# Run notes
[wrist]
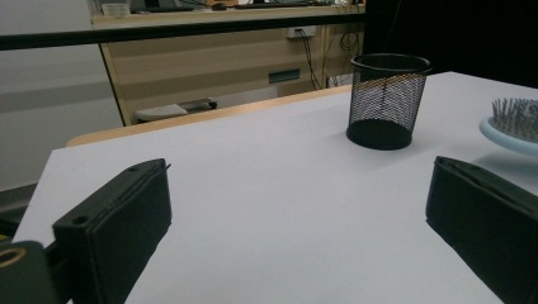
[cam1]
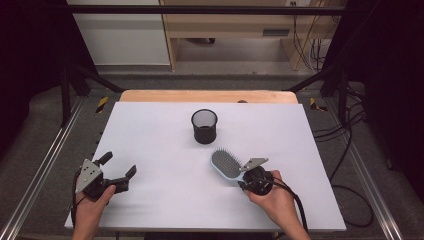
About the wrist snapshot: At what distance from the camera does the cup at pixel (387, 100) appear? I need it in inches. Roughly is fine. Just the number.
12
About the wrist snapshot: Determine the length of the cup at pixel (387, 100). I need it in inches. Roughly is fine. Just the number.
5
